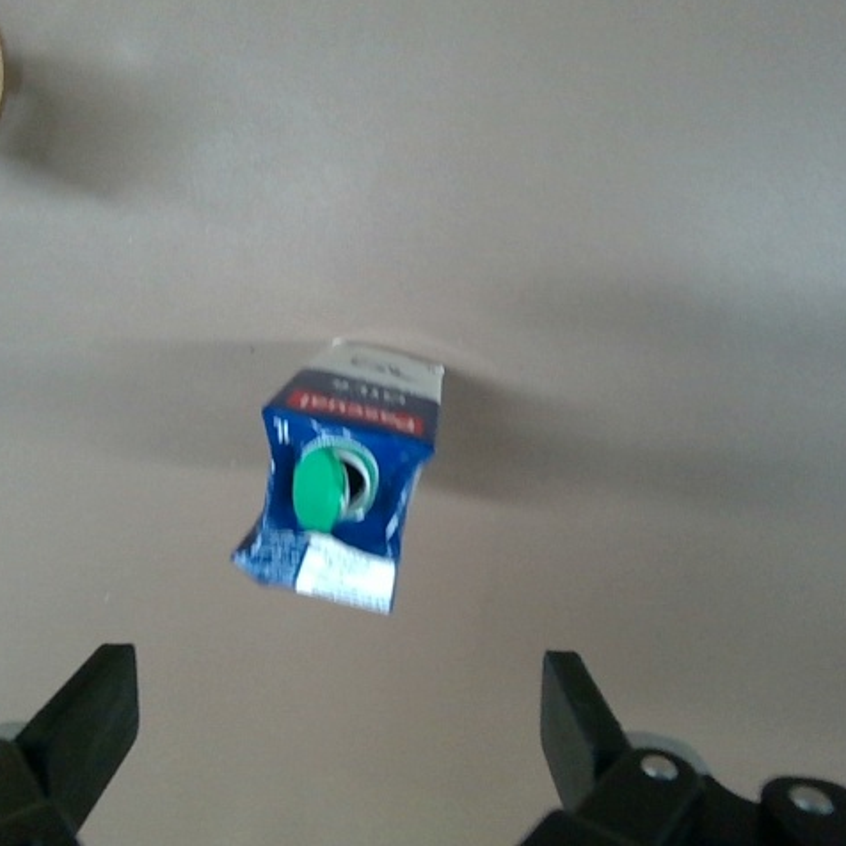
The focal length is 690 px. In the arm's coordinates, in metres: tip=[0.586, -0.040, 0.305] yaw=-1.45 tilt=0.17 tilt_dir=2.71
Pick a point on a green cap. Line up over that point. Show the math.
Green cap: pixel (320, 477)
Spot straight below the gripper: (384, 517)
Offset right in the picture ≈ -0.023 m
Offset up in the picture ≈ 0.019 m
Picture right, in the arm's axes = (cos(yaw), sin(yaw)) = (cos(-1.45), sin(-1.45)) = (0.121, -0.993)
Picture up, in the arm's axes = (-sin(yaw), cos(yaw)) = (0.993, 0.121)
Move = offset right * picture right + offset up * picture up = -0.023 * (0.121, -0.993) + 0.019 * (0.993, 0.121) = (0.016, 0.025) m
Target = tip + move = (0.586, -0.040) + (0.016, 0.025) = (0.602, -0.015) m
Length of the move = sqrt(0.016^2 + 0.025^2) = 0.030 m
Already lined up (within 0.02 m)? 0.030 >= 0.02, so no
